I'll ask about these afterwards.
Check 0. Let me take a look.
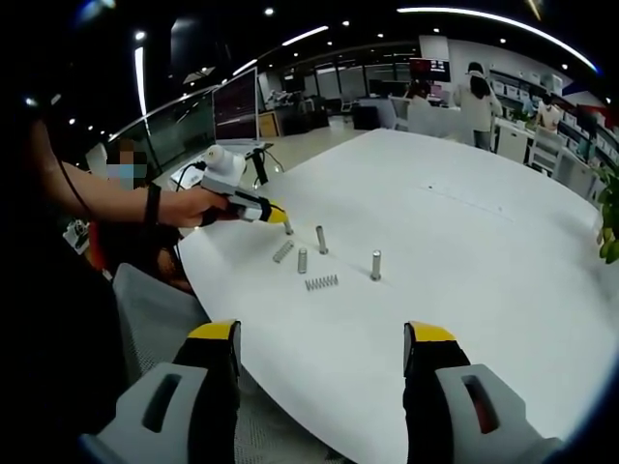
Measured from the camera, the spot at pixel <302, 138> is 421 centimetres away.
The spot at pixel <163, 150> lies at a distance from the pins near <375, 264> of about 627 centimetres.
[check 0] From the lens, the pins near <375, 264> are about 29 centimetres away.
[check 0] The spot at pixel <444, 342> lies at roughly 7 centimetres from the camera.
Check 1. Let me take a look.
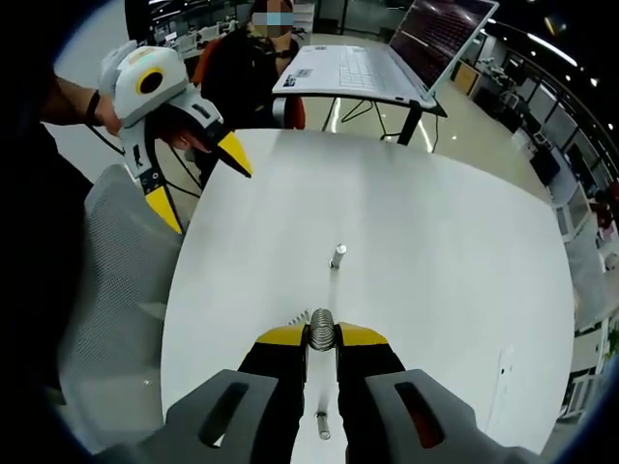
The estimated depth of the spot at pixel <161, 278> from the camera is 25 centimetres.
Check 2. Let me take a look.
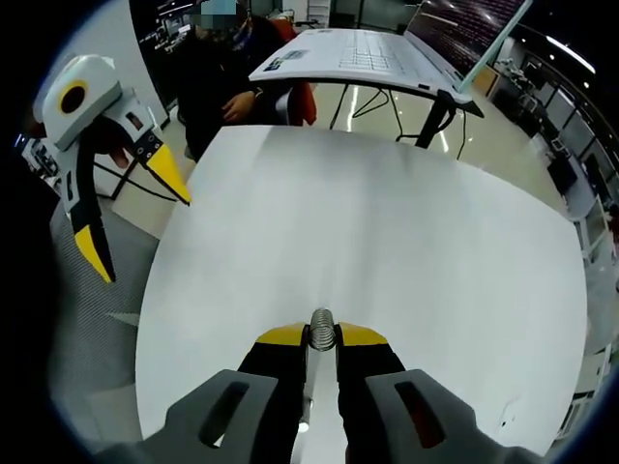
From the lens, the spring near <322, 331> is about 11 centimetres away.
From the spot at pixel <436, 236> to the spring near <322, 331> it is 21 centimetres.
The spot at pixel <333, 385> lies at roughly 17 centimetres from the camera.
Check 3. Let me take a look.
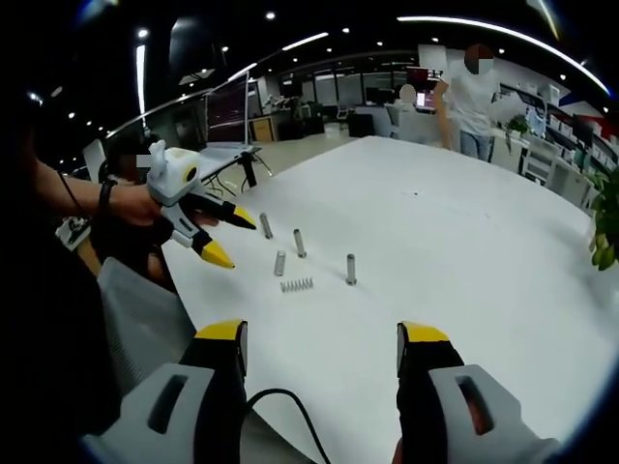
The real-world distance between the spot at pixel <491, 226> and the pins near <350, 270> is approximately 39 centimetres.
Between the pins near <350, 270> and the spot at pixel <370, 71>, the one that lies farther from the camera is the spot at pixel <370, 71>.
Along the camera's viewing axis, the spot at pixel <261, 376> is 21 centimetres out.
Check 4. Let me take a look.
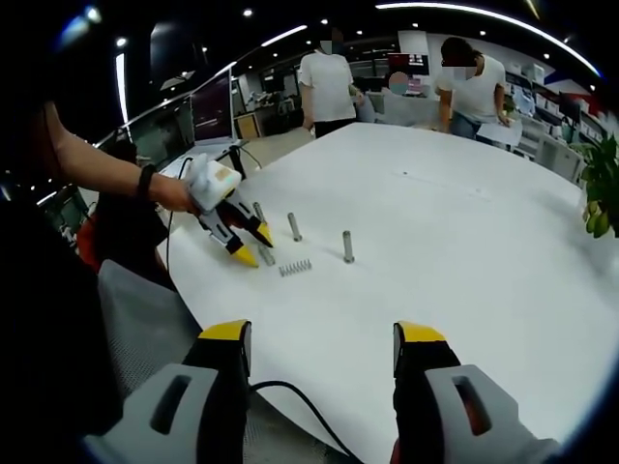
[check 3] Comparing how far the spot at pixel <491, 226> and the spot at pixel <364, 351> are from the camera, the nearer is the spot at pixel <364, 351>.
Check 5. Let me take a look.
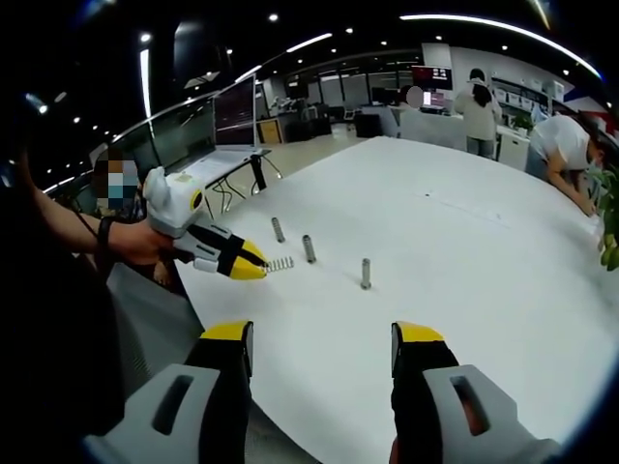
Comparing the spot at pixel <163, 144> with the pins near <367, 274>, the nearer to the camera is the pins near <367, 274>.
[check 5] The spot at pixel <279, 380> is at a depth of 21 centimetres.
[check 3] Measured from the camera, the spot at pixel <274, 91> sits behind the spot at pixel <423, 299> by 443 centimetres.
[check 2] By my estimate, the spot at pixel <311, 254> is 23 centimetres from the camera.
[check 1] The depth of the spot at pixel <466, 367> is 21 centimetres.
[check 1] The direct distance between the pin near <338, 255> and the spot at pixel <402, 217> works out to 16 centimetres.
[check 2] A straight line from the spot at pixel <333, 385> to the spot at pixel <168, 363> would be 20 centimetres long.
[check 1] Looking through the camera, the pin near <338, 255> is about 23 centimetres away.
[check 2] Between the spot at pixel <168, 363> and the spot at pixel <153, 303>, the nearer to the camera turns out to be the spot at pixel <168, 363>.
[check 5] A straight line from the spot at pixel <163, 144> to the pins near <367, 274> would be 634 centimetres long.
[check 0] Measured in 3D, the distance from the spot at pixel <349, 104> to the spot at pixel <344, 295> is 569 centimetres.
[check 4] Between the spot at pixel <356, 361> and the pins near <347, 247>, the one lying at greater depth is the pins near <347, 247>.
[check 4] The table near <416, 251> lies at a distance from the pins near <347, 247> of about 12 centimetres.
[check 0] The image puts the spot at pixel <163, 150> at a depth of 412 centimetres.
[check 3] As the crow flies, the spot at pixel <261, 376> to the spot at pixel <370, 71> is 606 centimetres.
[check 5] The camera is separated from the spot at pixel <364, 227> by 43 centimetres.
